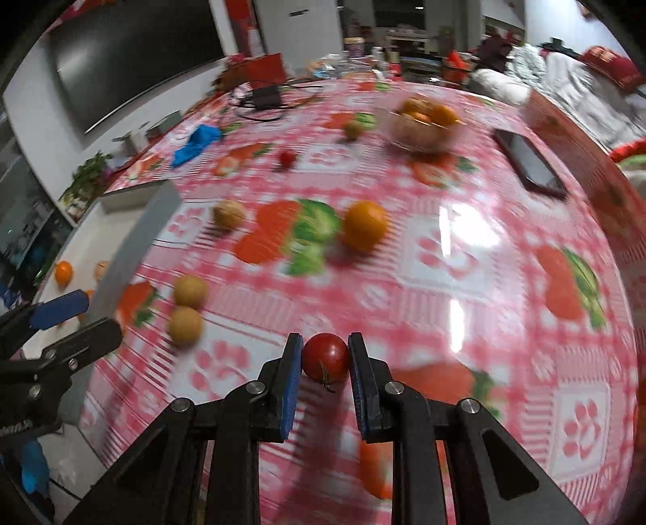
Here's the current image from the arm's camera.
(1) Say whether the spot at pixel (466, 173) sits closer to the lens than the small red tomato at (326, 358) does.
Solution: nope
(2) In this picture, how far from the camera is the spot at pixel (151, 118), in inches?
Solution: 54.5
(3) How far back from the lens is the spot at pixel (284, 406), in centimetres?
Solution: 7.2
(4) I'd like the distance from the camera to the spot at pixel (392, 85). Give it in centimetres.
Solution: 43.8
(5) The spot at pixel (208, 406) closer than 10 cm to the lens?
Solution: yep
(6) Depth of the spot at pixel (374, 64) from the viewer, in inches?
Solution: 28.9
